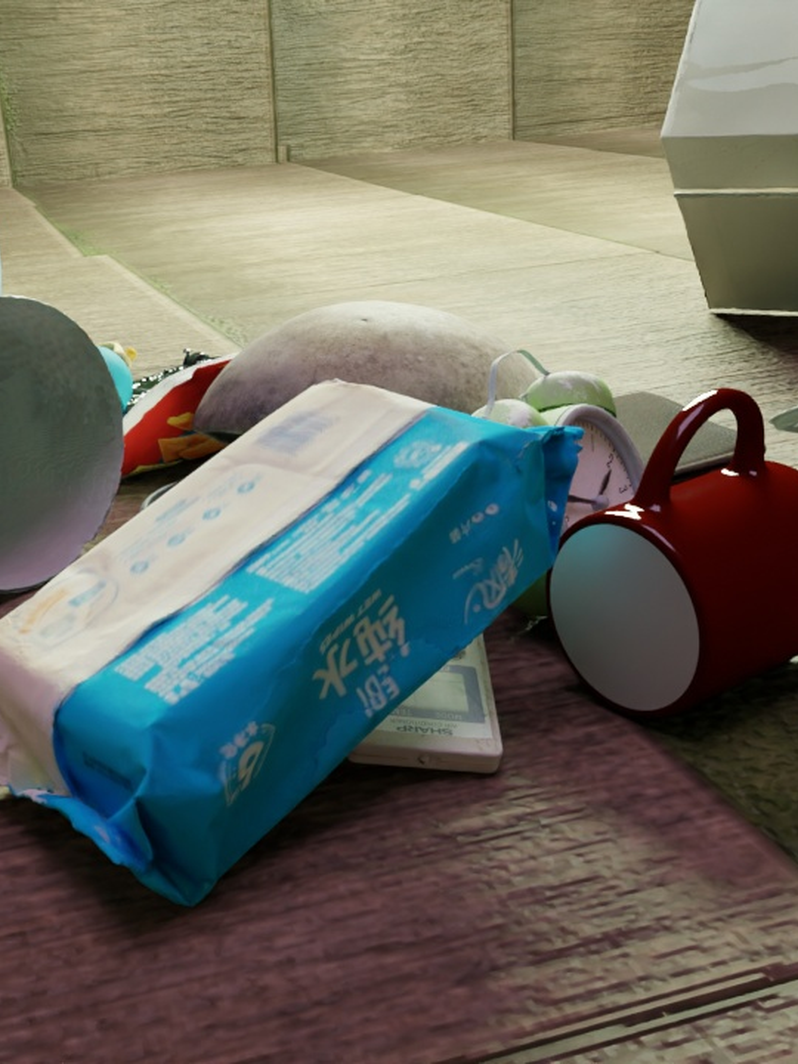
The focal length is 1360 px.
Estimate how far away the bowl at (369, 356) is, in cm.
63.6
